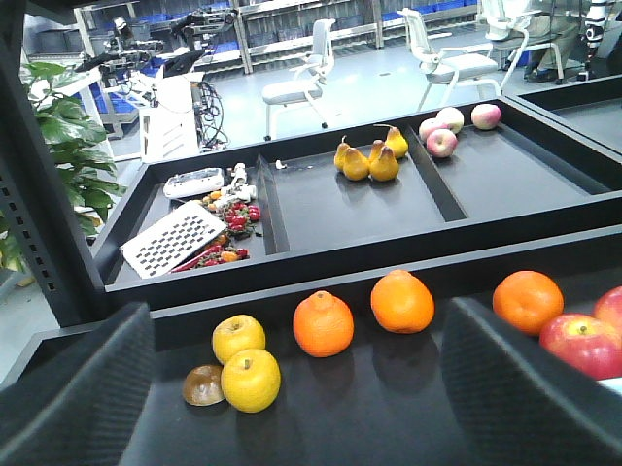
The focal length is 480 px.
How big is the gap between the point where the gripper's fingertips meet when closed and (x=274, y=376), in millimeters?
569

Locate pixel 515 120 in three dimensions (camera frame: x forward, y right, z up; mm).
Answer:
(1393, 616, 264)

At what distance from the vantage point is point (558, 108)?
150.5cm

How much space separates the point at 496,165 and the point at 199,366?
2.897ft

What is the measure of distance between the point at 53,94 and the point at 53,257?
1.674 m

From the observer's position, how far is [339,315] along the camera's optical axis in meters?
0.714

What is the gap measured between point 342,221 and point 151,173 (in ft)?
2.212

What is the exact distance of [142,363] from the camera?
10.0 cm

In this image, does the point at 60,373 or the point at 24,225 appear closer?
the point at 60,373

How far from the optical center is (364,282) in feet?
2.586

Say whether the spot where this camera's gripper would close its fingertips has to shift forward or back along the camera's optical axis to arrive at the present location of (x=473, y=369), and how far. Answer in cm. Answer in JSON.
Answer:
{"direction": "back", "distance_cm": 2.5}

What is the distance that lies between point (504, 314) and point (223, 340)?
40.6cm

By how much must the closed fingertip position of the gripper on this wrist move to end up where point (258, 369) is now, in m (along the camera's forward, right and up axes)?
(0.530, -0.057, -0.181)

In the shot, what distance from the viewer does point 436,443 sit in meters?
0.589

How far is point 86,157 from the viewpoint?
2.264 m

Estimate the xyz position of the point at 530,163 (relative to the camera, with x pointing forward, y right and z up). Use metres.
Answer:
(1.212, 0.572, 0.123)

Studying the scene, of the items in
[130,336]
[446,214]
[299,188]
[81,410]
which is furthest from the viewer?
[299,188]

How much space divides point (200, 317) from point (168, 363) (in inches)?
3.30

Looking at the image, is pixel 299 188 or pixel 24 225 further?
pixel 299 188

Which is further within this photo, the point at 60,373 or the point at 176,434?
the point at 176,434

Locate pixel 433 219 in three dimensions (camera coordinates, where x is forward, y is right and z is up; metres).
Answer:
(1.048, 0.289, -0.016)

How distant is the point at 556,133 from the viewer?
1.203 m

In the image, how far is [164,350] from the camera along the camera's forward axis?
2.636 feet

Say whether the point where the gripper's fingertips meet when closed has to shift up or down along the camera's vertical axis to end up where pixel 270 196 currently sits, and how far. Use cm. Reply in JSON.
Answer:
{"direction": "up", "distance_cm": 7.1}

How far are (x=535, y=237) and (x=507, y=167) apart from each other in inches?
14.16

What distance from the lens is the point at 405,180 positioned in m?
1.249

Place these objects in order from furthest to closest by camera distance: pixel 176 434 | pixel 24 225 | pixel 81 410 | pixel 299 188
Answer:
pixel 299 188 > pixel 24 225 > pixel 176 434 > pixel 81 410
